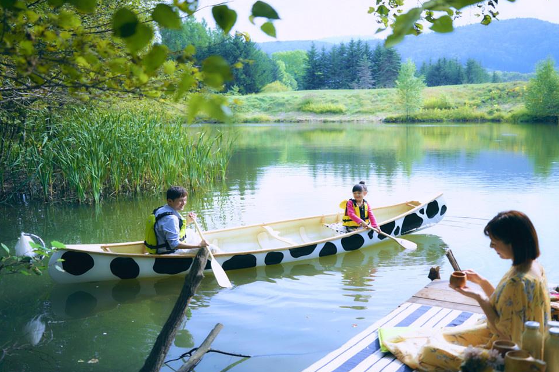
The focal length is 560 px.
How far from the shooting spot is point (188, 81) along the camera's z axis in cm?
148

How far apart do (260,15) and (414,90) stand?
2125 inches

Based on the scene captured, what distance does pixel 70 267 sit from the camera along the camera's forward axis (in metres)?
6.32

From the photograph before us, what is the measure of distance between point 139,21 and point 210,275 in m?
5.74

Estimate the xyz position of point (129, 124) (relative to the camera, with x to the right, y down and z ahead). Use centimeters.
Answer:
(-298, -122, 1119)

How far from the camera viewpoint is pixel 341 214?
8777mm

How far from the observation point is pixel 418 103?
53542 mm

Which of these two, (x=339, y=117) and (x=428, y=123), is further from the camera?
(x=339, y=117)

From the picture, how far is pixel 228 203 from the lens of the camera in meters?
11.5

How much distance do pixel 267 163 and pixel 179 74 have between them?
14654 millimetres

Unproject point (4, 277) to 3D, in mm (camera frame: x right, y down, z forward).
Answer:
(-3353, 1115, 6962)

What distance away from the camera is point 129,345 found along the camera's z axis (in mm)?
5175

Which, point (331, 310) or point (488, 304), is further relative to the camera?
point (331, 310)

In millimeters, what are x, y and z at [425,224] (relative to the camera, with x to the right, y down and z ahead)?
(2330, 617, 8807)

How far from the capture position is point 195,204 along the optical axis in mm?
11372

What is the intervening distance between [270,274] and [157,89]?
4916 mm

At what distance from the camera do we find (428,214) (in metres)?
8.77

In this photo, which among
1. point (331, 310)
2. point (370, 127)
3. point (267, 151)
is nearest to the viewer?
point (331, 310)

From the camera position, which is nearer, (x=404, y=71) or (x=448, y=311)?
(x=448, y=311)

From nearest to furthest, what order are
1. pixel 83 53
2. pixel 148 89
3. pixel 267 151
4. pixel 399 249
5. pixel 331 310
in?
pixel 83 53, pixel 148 89, pixel 331 310, pixel 399 249, pixel 267 151

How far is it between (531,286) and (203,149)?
1026cm

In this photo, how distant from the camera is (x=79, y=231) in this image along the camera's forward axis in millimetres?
9335

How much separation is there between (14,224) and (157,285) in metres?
4.23
